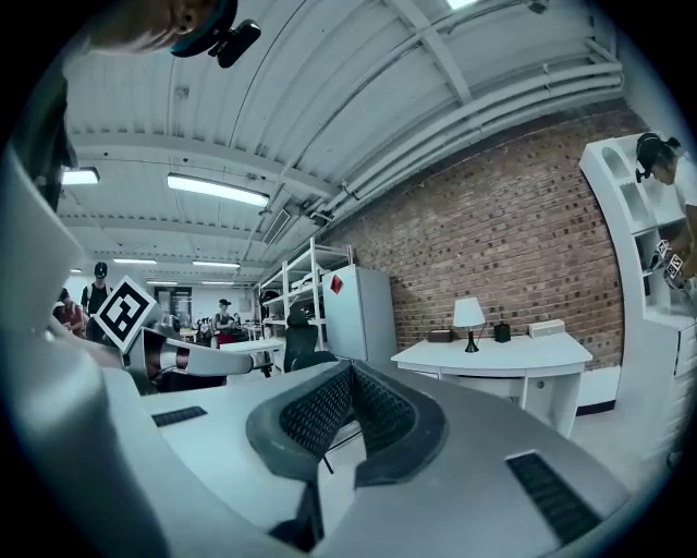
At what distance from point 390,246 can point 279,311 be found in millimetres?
3497

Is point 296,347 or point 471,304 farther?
point 296,347

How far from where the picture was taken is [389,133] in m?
1.471

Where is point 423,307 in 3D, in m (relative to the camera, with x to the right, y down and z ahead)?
(0.744, 0.287, 1.587)

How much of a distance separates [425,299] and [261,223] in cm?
323.3

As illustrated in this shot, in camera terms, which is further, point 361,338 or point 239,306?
point 239,306

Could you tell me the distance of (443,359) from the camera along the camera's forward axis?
3.113 ft

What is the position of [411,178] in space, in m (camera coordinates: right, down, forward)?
(0.727, -1.220, 1.718)

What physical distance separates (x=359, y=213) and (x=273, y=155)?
4.560 feet

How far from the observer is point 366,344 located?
1375 mm

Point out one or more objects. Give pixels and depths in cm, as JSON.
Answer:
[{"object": "table", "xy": [489, 350], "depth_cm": 86.6}]

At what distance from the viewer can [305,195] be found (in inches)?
95.29

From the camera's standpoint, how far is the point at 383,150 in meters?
1.697

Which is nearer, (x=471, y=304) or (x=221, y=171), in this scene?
(x=471, y=304)

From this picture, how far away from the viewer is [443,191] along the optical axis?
4.709 feet

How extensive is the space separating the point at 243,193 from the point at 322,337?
6.431 ft

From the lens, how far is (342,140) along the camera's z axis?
153.9cm

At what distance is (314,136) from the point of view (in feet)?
4.704
